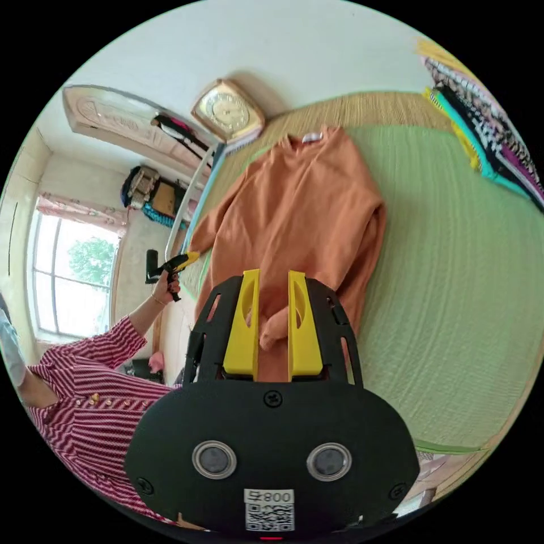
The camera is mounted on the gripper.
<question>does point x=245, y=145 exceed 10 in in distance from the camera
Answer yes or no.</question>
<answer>yes</answer>
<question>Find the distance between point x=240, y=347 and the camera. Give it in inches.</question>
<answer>Looks like 2.7 in.</answer>
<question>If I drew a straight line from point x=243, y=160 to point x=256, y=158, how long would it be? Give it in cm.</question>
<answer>That's roughly 15.2 cm.</answer>
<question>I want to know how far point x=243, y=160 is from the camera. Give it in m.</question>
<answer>The depth is 0.577 m.</answer>
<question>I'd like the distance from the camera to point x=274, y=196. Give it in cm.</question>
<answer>Approximately 37.3 cm.</answer>
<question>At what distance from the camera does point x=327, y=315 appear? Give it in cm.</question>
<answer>Maybe 8.2 cm.</answer>
